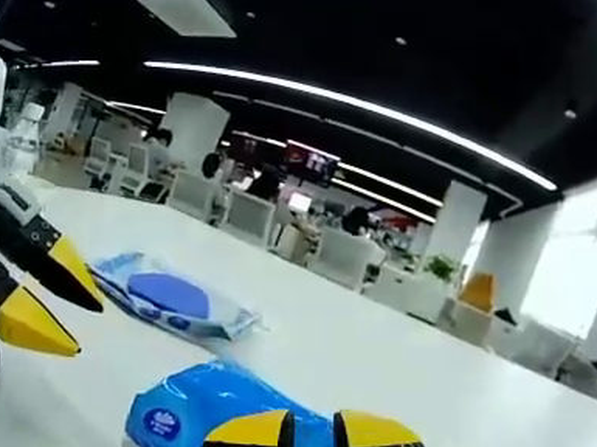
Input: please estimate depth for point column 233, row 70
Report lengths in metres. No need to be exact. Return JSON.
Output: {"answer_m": 4.33}
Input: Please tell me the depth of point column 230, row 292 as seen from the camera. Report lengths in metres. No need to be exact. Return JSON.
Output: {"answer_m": 0.52}
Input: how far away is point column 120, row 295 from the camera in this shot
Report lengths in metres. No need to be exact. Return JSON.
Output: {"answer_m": 0.32}
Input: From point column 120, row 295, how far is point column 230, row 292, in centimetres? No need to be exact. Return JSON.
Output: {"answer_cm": 22}
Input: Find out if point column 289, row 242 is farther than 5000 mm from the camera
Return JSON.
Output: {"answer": false}
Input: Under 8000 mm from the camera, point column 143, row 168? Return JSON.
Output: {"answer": true}
